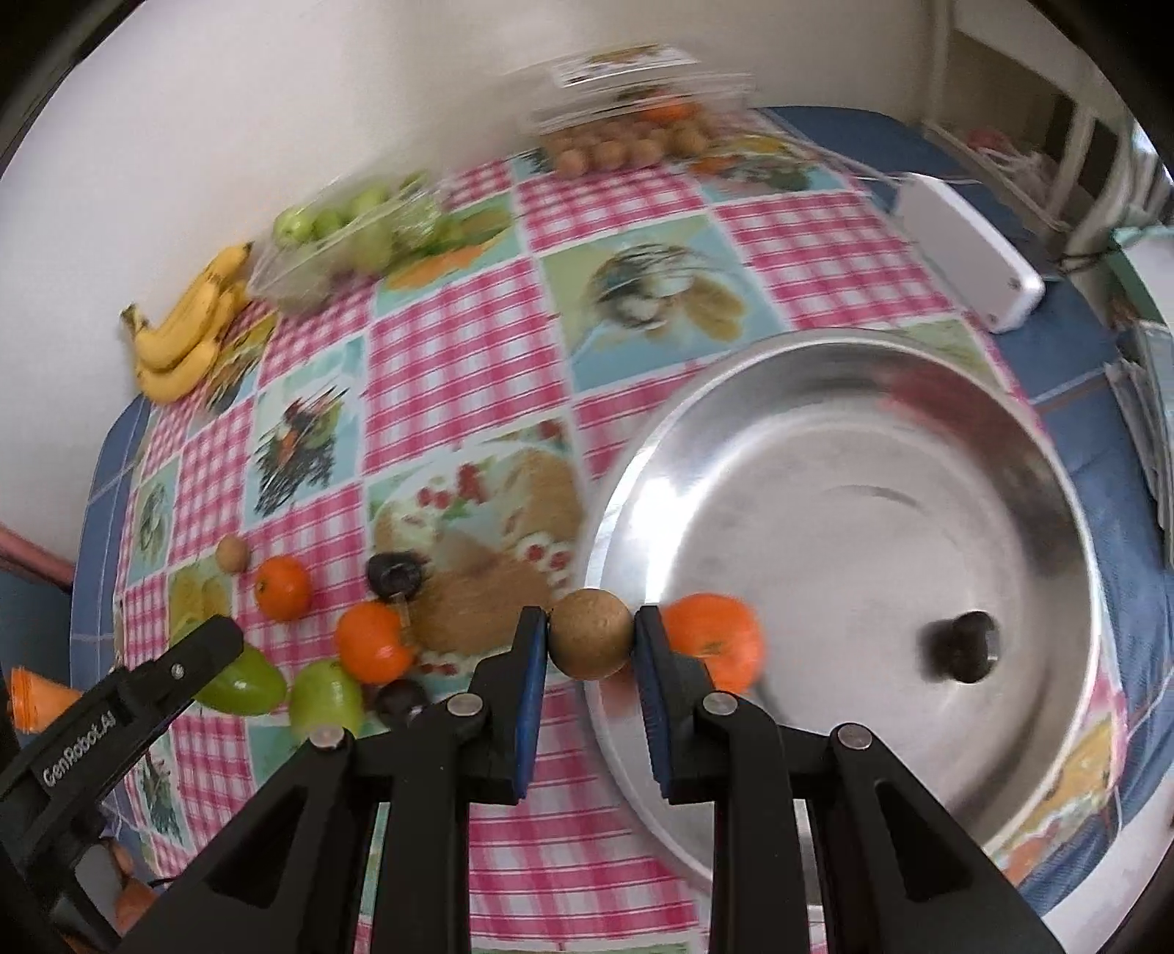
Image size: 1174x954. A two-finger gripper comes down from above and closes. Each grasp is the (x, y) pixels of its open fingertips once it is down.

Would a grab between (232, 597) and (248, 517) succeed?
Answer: Yes

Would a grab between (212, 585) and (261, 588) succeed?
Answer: No

